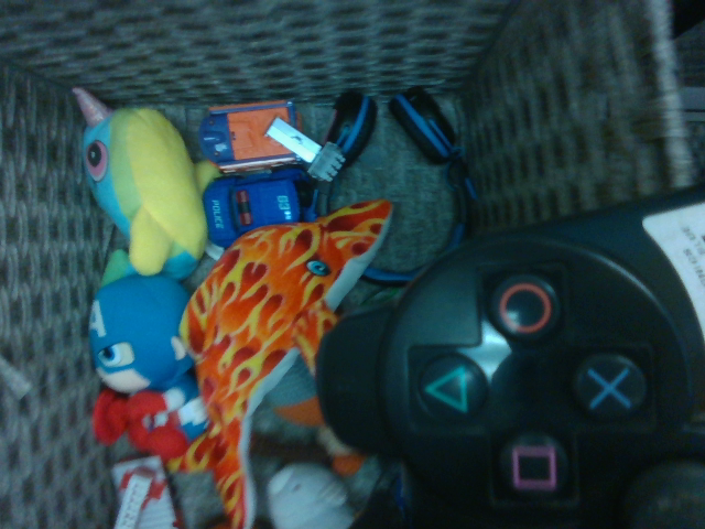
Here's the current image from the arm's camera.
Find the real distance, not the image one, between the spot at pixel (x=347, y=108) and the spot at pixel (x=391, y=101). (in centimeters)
2.3

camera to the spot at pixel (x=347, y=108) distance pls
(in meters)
0.321

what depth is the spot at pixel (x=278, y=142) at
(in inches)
12.6

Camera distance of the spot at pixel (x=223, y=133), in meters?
0.322

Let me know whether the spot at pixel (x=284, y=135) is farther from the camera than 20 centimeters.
Yes

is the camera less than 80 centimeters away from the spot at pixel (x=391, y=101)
Yes

